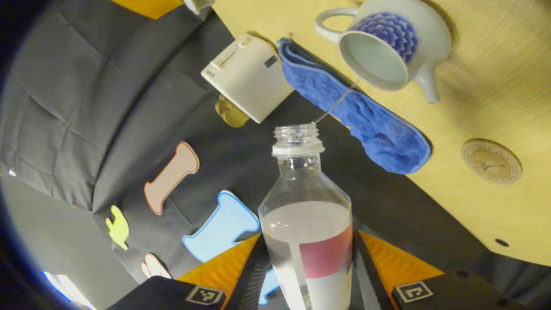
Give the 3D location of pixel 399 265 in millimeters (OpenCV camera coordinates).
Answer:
(59, 65, 78)

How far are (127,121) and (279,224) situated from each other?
2.382 feet

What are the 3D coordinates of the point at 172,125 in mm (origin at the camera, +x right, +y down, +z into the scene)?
(-335, -102, 615)

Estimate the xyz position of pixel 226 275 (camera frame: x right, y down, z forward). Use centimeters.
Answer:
(-2.7, 6.8, 8.7)

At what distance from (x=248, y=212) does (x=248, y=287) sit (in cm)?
46.5

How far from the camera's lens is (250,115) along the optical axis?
1.588 ft

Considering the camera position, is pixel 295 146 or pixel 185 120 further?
pixel 185 120

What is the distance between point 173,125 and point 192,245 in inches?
17.10

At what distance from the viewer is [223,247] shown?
0.54m

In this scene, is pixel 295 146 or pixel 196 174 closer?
pixel 295 146

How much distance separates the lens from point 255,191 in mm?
543

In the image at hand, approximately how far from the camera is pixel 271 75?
0.44 metres

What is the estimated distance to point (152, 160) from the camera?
66.6 cm

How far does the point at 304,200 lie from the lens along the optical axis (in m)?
0.11

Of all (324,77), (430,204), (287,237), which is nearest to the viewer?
(287,237)

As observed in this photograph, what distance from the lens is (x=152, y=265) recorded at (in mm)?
636

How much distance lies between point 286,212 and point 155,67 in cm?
66.5

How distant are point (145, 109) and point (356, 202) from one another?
27.88 inches

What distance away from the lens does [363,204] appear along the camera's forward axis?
1.541 ft

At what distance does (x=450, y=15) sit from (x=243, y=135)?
1.746 feet

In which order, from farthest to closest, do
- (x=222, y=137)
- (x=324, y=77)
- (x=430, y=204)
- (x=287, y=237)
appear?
(x=222, y=137) > (x=430, y=204) > (x=324, y=77) > (x=287, y=237)

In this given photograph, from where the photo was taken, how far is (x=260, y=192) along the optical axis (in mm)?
541

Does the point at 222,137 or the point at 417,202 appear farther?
the point at 222,137
